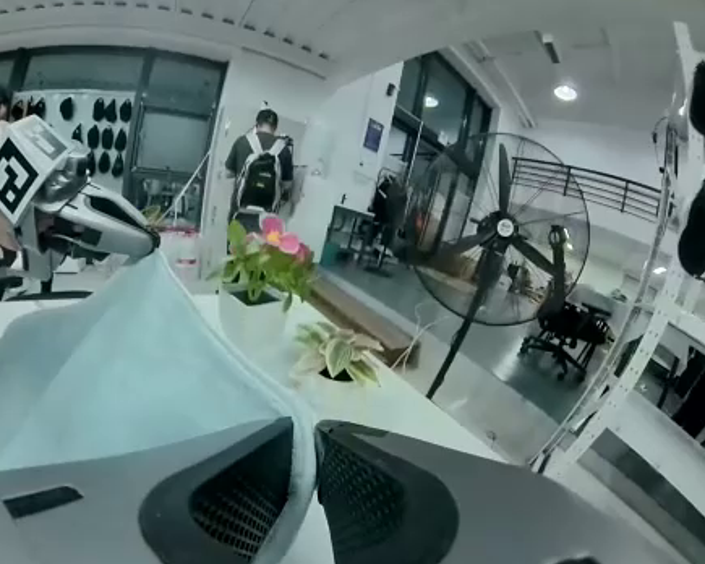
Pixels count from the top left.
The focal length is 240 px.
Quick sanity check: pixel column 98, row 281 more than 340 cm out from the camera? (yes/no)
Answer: no
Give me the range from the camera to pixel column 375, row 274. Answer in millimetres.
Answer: approx. 3248 mm
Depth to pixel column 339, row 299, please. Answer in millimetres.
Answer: approx. 2214 mm
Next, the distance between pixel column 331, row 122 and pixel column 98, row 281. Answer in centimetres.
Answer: approx. 319.6 cm
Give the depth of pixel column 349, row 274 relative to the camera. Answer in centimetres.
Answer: approx. 290.6 cm
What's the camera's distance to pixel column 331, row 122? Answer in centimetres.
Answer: approx. 290.7 cm
